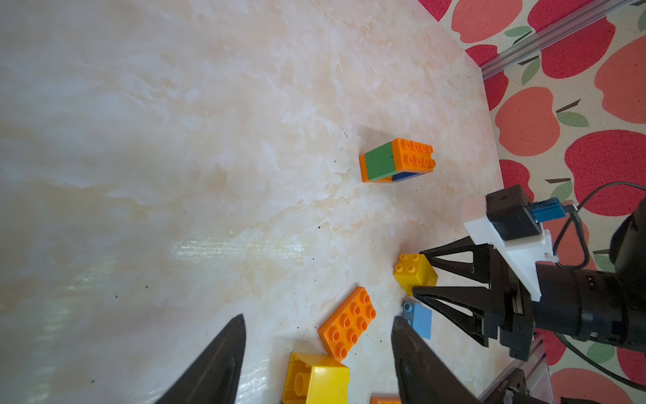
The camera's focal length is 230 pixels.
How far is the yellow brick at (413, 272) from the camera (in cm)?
26.1
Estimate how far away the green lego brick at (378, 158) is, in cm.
25.2
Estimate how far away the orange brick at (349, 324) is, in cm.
22.6
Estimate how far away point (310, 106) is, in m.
0.250
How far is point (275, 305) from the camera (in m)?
0.187
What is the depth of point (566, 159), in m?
0.577
